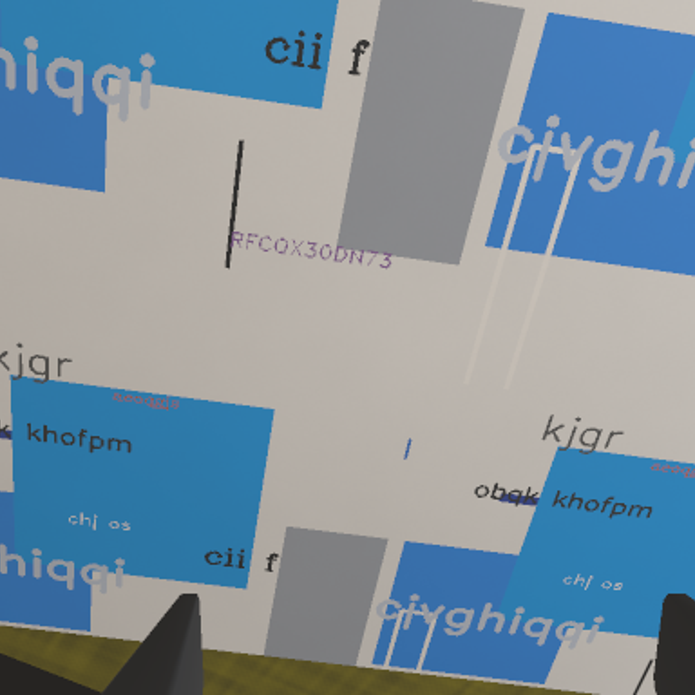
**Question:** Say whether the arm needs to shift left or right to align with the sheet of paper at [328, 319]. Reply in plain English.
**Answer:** In this image, the sheet of paper at [328, 319] sits on the gripper's left.

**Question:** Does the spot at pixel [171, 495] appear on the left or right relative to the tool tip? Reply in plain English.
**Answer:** To bring the tool in line with the spot at pixel [171, 495], nudge it left.

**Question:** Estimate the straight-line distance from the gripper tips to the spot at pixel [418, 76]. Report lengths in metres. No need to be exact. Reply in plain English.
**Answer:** The Euclidean distance from the gripper fingertips to the spot at pixel [418, 76] is 0.10 metres.

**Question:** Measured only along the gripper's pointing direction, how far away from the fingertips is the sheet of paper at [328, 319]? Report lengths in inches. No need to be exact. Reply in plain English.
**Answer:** For the fingertips to be even with the sheet of paper at [328, 319], the arm must advance 3 inches.

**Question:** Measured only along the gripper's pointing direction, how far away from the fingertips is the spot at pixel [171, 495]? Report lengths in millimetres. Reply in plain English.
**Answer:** Projected onto the approach axis, the distance from the fingertips to the spot at pixel [171, 495] comes to 98 millimetres.

